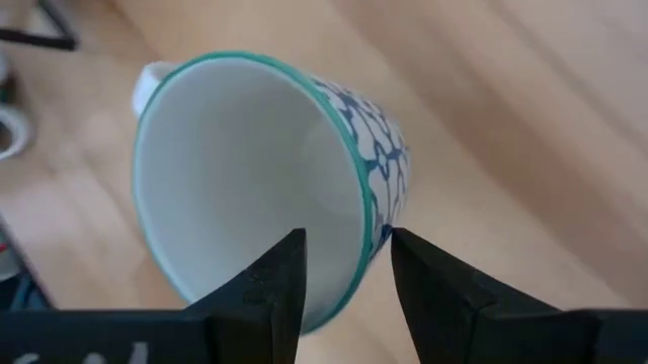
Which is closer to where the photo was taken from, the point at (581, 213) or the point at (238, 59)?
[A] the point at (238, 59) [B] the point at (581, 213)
[A] the point at (238, 59)
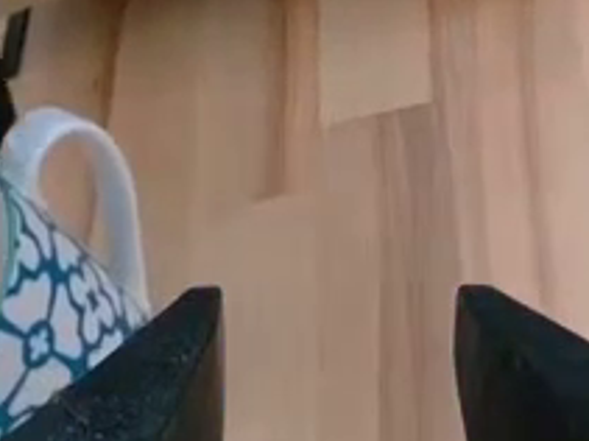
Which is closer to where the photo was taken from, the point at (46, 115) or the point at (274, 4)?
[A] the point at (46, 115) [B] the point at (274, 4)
[A] the point at (46, 115)
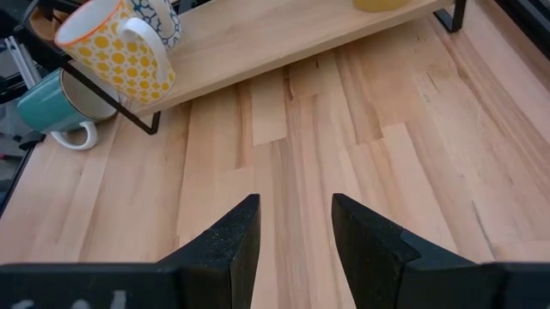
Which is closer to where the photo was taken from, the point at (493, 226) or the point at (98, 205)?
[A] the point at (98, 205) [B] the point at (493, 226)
[B] the point at (493, 226)
